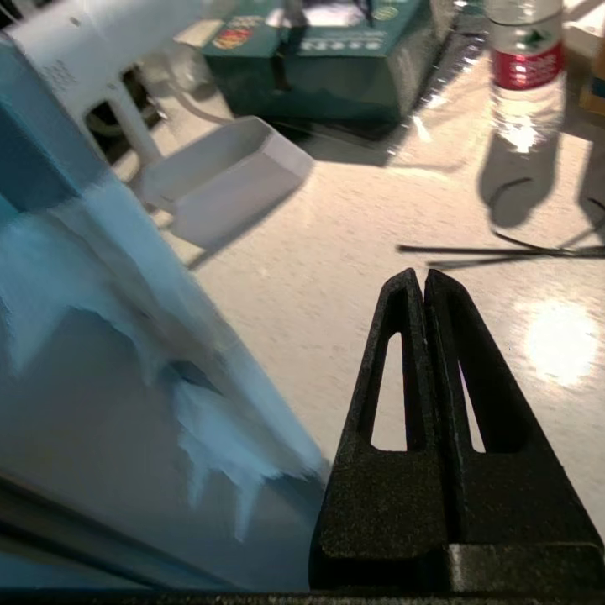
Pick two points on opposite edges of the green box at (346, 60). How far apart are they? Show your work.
Real size ≈ 25.1 cm
Endpoints: (207, 60), (434, 60)
Apparent size = 434 - 207 = 227 px
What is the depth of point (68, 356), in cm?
11.7
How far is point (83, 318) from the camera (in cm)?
11.7
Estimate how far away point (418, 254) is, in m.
0.456
